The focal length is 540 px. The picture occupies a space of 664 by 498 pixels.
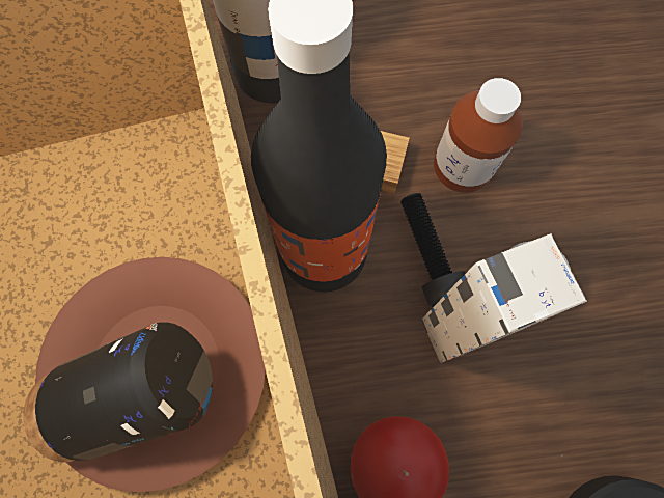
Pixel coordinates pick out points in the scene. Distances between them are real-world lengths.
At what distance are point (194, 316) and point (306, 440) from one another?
25.3 centimetres

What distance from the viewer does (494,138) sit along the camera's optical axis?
1.350 feet

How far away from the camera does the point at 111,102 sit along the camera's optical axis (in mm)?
473

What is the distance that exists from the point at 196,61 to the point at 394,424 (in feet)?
0.90

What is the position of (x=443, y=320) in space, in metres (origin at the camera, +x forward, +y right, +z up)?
(0.392, 0.081, -0.051)

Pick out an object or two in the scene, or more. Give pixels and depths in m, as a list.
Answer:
- bottle (317,148): 0.254 m
- box (502,298): 0.278 m
- bolt (430,250): 0.453 m
- jar (120,395): 0.333 m

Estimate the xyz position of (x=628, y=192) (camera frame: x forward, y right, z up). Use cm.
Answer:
(49.6, 27.1, 5.2)

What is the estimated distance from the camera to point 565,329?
0.46m

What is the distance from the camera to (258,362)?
43.4 centimetres

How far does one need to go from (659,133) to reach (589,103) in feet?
0.23

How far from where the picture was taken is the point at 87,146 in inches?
19.96

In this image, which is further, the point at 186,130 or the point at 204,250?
the point at 186,130

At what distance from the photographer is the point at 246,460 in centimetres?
42.8

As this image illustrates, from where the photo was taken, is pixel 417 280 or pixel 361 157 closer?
pixel 361 157

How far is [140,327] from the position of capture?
45.4 centimetres

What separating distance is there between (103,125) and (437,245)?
0.32m

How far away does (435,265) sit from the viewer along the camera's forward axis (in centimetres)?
45.0

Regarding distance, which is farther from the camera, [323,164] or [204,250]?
[204,250]
